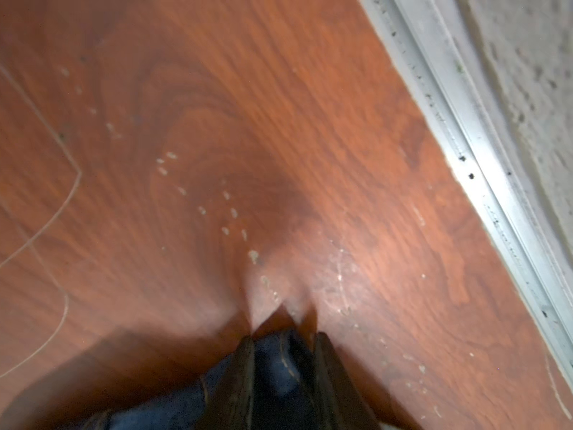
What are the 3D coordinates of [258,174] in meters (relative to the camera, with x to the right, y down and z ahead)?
(-0.009, -0.012, 0.078)

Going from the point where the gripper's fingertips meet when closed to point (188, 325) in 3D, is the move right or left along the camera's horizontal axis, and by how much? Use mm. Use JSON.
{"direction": "left", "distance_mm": 36}

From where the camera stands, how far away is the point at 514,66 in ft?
0.33

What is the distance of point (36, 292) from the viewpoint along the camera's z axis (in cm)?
8.4

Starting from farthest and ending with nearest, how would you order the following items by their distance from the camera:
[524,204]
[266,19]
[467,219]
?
[524,204]
[467,219]
[266,19]

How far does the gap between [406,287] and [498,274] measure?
0.04 metres

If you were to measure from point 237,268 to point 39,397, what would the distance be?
0.10m

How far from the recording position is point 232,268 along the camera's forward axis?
0.288 feet

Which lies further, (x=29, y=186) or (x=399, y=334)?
(x=399, y=334)

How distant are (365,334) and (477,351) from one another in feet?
0.19

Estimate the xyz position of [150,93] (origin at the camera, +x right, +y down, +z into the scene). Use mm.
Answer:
(-39, -33, 69)

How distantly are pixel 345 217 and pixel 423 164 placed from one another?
3.2cm

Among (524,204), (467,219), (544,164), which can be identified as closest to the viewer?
(467,219)

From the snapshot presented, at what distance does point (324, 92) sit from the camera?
0.07m

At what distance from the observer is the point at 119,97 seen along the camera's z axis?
68mm

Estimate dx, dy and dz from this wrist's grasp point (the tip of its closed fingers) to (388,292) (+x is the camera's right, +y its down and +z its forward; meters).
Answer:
(0.042, -0.019, 0.002)

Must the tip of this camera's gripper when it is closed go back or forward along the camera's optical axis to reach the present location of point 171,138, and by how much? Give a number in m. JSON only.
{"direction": "back", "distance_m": 0.023}

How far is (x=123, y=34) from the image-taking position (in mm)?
64

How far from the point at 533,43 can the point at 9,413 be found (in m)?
0.24

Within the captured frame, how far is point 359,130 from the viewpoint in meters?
0.08

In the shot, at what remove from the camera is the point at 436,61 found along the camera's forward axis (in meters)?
0.12

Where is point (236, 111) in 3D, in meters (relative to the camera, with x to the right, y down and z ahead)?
(-0.015, -0.029, 0.072)

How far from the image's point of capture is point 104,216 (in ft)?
0.26

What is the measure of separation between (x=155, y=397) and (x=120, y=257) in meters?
0.06

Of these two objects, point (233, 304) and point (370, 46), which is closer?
point (370, 46)

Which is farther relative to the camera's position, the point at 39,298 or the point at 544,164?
the point at 544,164

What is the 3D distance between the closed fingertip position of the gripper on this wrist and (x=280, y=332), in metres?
0.005
